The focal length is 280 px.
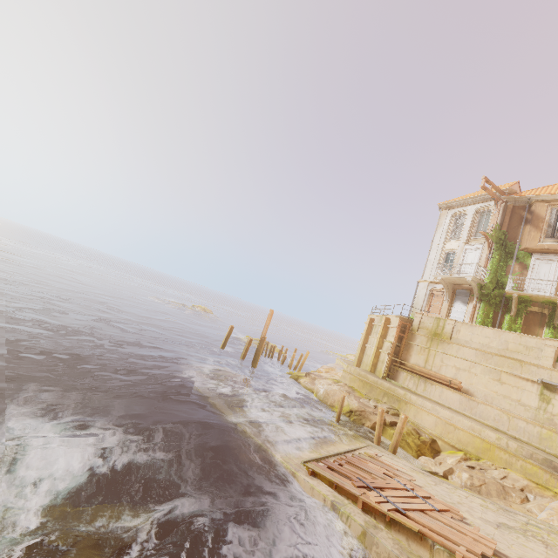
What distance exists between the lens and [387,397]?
62.8ft

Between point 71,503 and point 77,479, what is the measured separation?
884 millimetres

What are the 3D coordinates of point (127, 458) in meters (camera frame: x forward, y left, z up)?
(9.09, 4.93, -5.83)

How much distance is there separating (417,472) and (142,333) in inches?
936

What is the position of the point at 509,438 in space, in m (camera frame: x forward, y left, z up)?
(14.19, -11.73, -8.14)

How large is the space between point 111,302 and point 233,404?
30.6 metres

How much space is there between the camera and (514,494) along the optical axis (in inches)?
465

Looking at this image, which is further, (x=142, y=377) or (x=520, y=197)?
(x=520, y=197)

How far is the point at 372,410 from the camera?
17844mm

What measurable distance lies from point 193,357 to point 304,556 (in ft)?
60.2

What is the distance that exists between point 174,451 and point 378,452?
9.65 metres

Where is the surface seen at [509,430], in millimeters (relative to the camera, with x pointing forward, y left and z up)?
(15172, -12541, -8226)

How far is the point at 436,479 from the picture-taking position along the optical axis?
11852 mm

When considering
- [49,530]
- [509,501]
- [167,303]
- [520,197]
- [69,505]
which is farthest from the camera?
[167,303]

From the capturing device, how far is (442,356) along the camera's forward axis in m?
19.2

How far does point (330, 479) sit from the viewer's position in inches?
362

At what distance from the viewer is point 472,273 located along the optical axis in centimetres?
2191

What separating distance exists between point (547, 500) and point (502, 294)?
1447 centimetres

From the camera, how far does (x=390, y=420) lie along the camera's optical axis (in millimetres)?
17016

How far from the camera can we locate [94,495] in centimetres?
700

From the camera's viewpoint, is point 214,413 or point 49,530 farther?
point 214,413

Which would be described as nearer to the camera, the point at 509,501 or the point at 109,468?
the point at 109,468

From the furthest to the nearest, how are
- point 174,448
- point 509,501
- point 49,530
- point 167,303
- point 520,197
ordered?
1. point 167,303
2. point 520,197
3. point 509,501
4. point 174,448
5. point 49,530
